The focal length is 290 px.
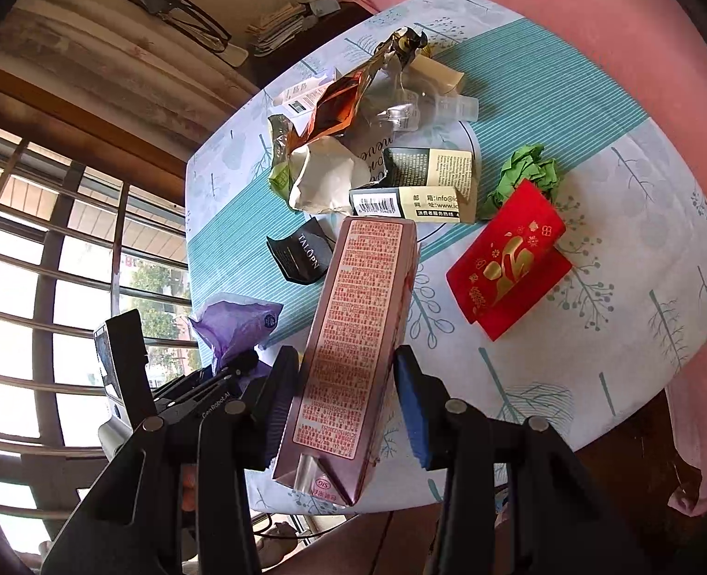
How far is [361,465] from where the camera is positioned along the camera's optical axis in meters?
0.093

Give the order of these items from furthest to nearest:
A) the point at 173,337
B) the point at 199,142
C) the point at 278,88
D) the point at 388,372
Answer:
the point at 199,142
the point at 173,337
the point at 278,88
the point at 388,372

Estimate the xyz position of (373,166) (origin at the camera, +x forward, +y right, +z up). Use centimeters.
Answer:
(28.4, 2.2, 12.8)

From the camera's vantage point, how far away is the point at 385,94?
249 mm

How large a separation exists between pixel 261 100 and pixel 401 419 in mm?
538

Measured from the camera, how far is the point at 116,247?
1.699 feet

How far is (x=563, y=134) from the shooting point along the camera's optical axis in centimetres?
19.3

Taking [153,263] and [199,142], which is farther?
[199,142]

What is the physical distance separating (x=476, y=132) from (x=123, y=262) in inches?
29.83

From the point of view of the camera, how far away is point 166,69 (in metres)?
0.542

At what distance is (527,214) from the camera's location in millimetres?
154

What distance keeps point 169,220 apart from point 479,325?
0.880 metres

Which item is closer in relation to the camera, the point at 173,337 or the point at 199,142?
the point at 173,337

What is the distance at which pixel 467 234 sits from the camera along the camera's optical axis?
0.232 meters

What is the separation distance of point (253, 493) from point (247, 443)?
0.339m

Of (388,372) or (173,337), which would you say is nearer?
(388,372)

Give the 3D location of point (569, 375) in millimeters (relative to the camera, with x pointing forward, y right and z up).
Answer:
(172, 173, -73)

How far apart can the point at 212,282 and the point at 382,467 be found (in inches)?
12.86

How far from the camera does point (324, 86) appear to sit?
0.995 ft

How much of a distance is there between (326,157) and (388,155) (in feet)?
0.194

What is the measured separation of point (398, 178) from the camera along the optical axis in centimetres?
25.0

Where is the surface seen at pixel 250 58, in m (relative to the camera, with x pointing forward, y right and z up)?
(0.792, -0.398, 0.883)

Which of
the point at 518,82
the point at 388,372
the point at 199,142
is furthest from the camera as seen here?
the point at 199,142
